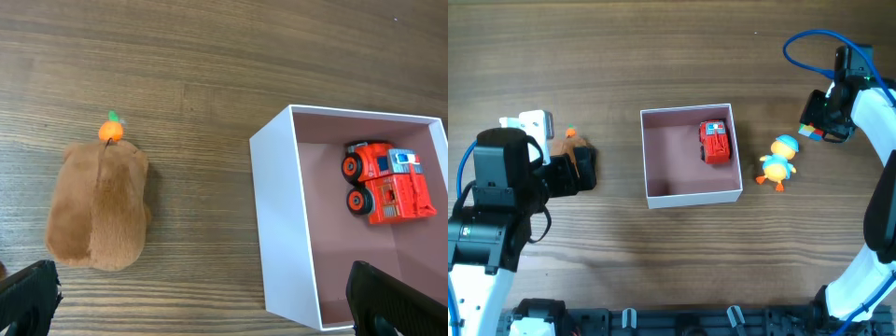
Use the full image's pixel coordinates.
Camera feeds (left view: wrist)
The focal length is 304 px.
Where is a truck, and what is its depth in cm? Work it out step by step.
Location: (385, 182)
Opposite edges: (379, 141), (394, 222)
Size in pixels = √((394 − 379)² + (222 − 141)²) = 82 px
Real size ≈ 9.5 cm
Depth = focal length × real size ÷ size in pixels = 304 × 9.5 ÷ 82 = 35.2 cm
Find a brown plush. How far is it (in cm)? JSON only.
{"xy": [99, 205], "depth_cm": 21.3}
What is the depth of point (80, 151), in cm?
24.5
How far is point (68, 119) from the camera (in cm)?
31.2
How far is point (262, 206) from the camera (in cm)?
32.4
